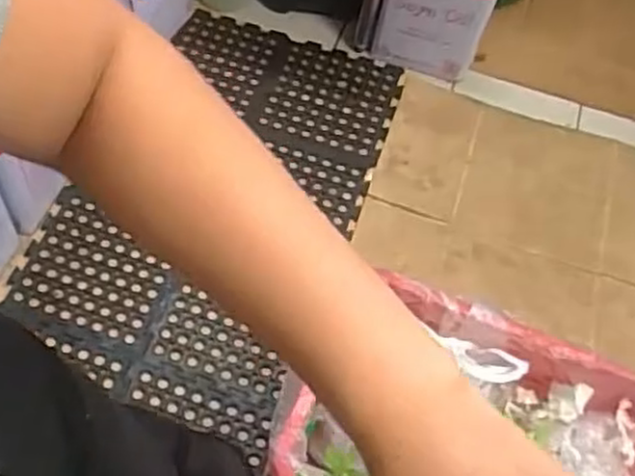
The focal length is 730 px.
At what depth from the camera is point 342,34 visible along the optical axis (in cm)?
174.1

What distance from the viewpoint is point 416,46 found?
1.646 m

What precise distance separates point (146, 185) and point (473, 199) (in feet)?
4.301

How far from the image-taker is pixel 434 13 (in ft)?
5.128

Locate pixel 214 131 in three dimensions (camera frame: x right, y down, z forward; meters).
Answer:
(-0.042, -0.043, 0.290)

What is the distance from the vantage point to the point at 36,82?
0.883 feet

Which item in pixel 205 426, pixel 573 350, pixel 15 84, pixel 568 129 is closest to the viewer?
pixel 15 84

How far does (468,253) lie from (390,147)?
27.5 centimetres

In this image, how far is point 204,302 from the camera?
137.4 cm

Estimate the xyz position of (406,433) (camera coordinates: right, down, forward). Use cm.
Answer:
(3.2, 7.1, 27.1)

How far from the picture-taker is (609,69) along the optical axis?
1833 millimetres

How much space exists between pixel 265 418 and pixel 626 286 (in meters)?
0.771

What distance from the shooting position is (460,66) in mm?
1668

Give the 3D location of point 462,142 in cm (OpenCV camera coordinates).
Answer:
(30.4, -20.5, 157.4)

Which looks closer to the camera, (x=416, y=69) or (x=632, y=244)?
(x=632, y=244)

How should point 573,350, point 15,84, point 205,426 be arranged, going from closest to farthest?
point 15,84, point 573,350, point 205,426

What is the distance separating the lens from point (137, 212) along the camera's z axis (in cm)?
30.2

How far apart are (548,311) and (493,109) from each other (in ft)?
1.539

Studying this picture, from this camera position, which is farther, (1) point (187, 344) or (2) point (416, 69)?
(2) point (416, 69)

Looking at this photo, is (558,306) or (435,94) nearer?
(558,306)

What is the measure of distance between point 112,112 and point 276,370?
1.076m

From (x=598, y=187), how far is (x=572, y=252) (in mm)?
172

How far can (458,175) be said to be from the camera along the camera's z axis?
1547 millimetres
